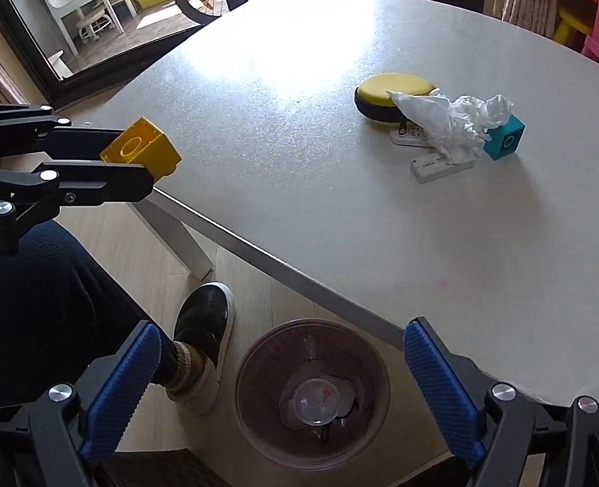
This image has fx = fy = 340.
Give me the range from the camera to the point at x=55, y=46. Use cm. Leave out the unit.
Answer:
160.4
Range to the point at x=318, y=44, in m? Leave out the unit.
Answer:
0.389
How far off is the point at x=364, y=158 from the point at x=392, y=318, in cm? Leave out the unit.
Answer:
13.8
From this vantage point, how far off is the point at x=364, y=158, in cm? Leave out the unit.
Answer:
27.4
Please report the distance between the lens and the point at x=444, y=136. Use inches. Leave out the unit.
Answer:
8.9
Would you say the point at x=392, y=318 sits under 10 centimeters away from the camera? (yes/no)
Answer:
No.
